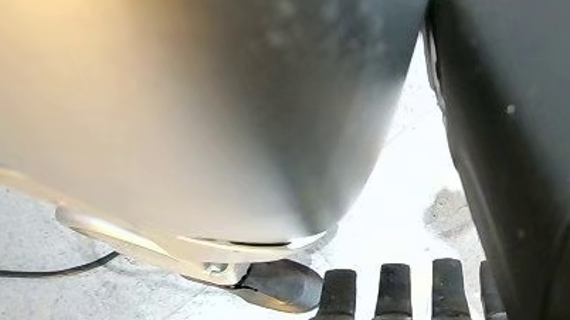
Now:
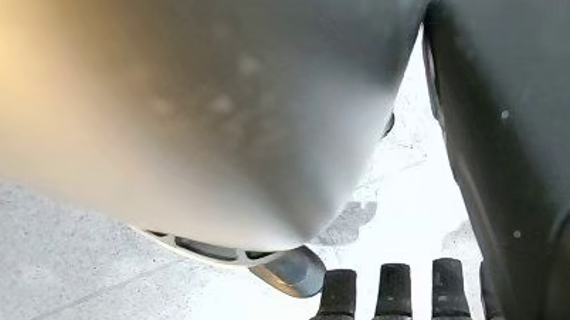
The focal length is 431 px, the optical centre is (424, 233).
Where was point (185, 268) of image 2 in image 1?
[182, 317]
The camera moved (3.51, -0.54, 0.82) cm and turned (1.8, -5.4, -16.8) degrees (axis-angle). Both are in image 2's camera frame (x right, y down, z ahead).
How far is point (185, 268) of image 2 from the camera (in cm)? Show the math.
Match in image 1: (182, 317)
Lens distortion: small
With the camera's turn undone = (182, 317) rotated by (-1.8, 5.4, 16.8) degrees = (217, 262)
Disparity in x = 217 - 185 = 32 px
Pixels from centre = 217 - 424 = -207 px
Depth = (focal length * move right - pixels from centre * move ahead) / disparity = (431 * 3.51 - (-207) * 0.82) / 32 = (1512.81 - (-169.74)) / 32 = 1682.55 / 32 = 52.6 cm
